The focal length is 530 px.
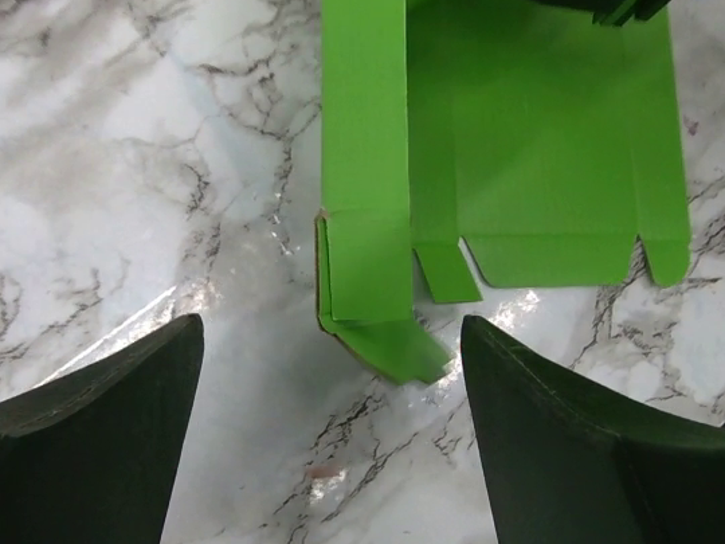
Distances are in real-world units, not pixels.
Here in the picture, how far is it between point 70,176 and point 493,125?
0.555 ft

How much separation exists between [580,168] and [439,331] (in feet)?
0.310

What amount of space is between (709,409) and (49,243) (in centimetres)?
27.3

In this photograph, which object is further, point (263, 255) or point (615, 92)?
point (615, 92)

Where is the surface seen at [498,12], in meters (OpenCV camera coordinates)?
(0.060, -0.113, 0.228)

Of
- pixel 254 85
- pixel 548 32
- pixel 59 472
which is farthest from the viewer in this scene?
pixel 548 32

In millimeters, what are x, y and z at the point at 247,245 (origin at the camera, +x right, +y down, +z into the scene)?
(-44, -10, 200)

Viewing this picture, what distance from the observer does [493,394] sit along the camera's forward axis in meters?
0.116

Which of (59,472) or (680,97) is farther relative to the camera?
(680,97)

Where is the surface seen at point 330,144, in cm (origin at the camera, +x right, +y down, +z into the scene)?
(-0.8, -3.2, 13.2)

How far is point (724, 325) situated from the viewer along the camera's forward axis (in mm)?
230

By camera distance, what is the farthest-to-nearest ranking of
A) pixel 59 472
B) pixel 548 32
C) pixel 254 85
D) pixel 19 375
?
1. pixel 548 32
2. pixel 254 85
3. pixel 19 375
4. pixel 59 472

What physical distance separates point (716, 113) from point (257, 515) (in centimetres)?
26.3

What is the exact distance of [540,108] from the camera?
22.7 cm

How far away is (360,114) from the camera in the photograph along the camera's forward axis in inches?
5.24

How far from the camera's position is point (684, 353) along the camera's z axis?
22.6 centimetres

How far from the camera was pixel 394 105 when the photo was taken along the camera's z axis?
0.134m

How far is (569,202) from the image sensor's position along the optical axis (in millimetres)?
224

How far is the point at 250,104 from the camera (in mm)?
206

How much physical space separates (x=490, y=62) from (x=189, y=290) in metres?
0.157

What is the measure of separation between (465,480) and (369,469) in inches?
1.49

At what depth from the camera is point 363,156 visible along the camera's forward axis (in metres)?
0.132
